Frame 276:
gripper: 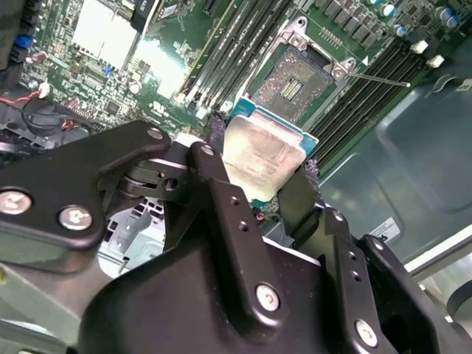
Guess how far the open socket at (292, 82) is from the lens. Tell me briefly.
Roughly 26.2 cm.
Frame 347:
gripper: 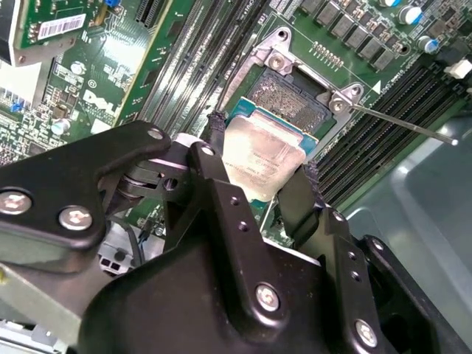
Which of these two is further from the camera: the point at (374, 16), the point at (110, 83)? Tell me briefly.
That's the point at (110, 83).
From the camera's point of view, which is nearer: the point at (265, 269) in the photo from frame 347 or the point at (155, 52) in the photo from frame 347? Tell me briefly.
The point at (265, 269) in the photo from frame 347, it seems.
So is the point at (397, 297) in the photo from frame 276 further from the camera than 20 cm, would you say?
no
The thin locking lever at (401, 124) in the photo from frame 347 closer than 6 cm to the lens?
no
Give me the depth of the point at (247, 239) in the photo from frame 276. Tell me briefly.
Roughly 7.4 cm.
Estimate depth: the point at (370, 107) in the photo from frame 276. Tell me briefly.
Maybe 27.3 cm.
